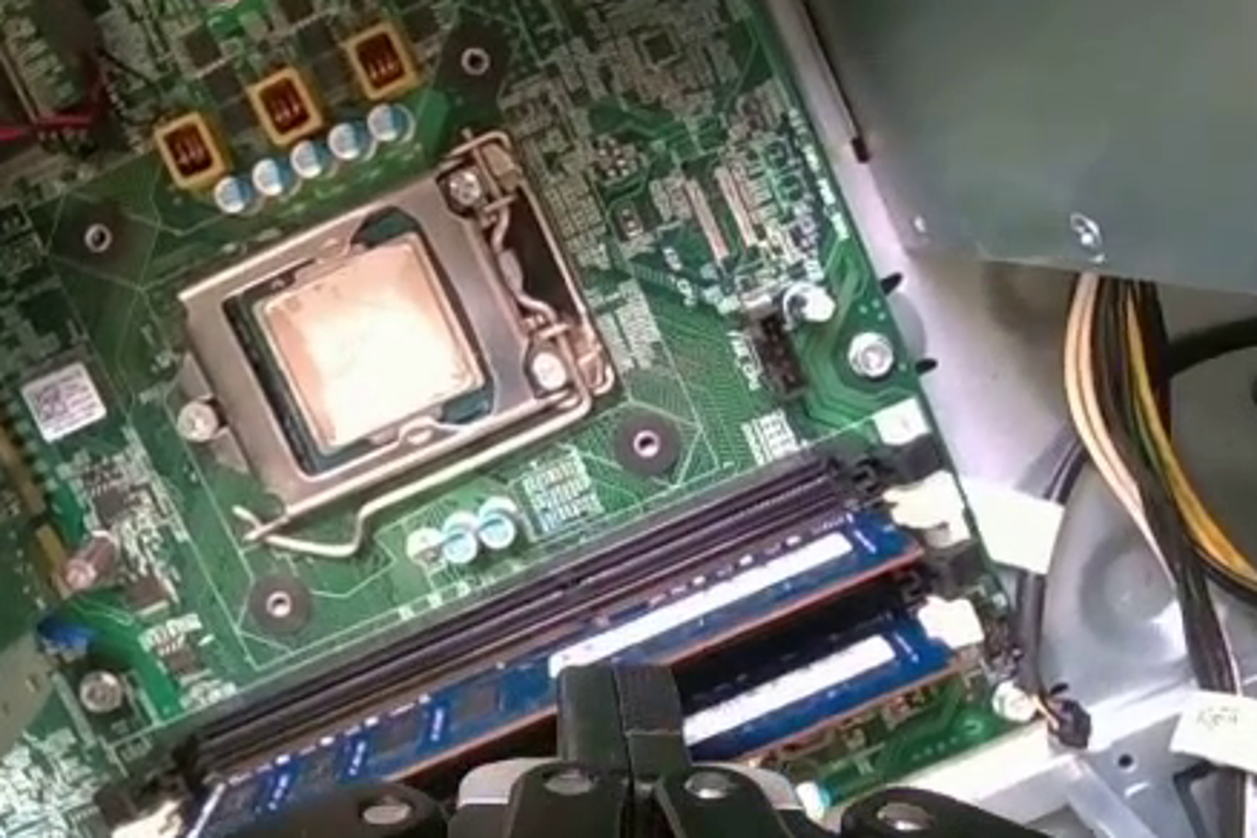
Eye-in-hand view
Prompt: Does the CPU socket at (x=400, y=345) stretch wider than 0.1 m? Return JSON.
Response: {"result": false}

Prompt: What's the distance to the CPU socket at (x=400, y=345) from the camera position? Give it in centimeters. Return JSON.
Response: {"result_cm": 20.1}

